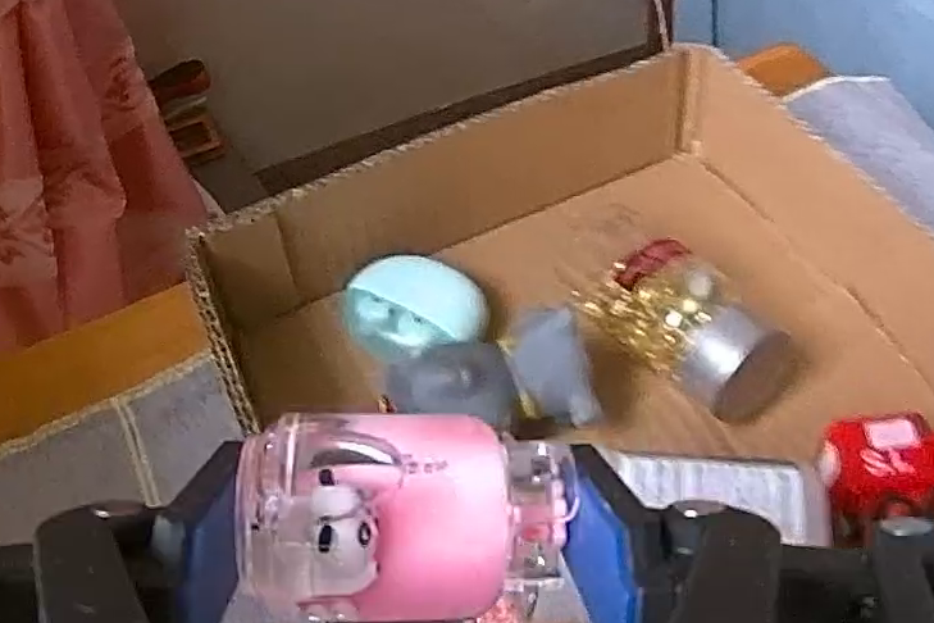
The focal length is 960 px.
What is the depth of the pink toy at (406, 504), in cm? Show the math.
True size: about 2.9 cm
Edges: (406, 415), (406, 621)
Size in the image = 621 - 415 = 206 px
Distance from the camera = focal length * true size / size in the image = 960 * 2.9 / 206 = 13.5 cm
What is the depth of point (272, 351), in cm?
38.9
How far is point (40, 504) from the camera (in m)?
0.354
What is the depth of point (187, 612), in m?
0.100
